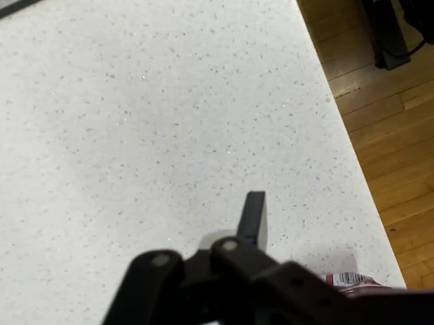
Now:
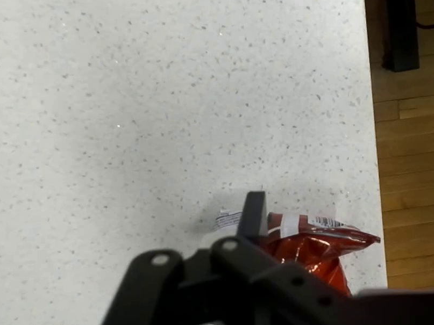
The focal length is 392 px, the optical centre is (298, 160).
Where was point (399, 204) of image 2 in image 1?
[425, 188]
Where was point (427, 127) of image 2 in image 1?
[433, 110]
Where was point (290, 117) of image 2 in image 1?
[298, 198]
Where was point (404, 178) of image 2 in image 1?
[424, 163]
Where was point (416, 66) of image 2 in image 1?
[407, 60]
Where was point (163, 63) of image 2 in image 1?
[190, 184]
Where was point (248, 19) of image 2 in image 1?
[246, 135]
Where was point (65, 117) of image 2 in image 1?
[127, 242]
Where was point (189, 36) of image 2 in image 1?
[205, 159]
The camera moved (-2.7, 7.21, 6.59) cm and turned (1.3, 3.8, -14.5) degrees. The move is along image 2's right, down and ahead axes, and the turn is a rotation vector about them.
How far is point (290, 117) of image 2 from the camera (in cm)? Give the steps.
In image 1: (298, 198)
Lens distortion: small
With the camera's turn undone = (298, 198) rotated by (-1.3, -3.8, 14.5) degrees = (262, 203)
Parallax in y = 203 - 117 = 86 px
Pixels from centre = 203 - 160 = 43 px
Depth = (focal length · move down - pixels from centre · move ahead) / parallax = (392 · 7.21 - 43 · 6.59) / 86 = (2826.32 - 283.37) / 86 = 2542.95 / 86 = 29.6 cm
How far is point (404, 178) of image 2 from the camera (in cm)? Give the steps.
In image 1: (424, 163)
Lens distortion: small
With the camera's turn undone = (424, 163) rotated by (-1.3, -3.8, 14.5) degrees = (391, 199)
Parallax in y = 199 - 178 = 21 px
Pixels from centre = 199 - 160 = 39 px
Depth = (focal length · move down - pixels from centre · move ahead) / parallax = (392 · 7.21 - 39 · 6.59) / 21 = (2826.32 - 257.01) / 21 = 2569.31 / 21 = 122.3 cm
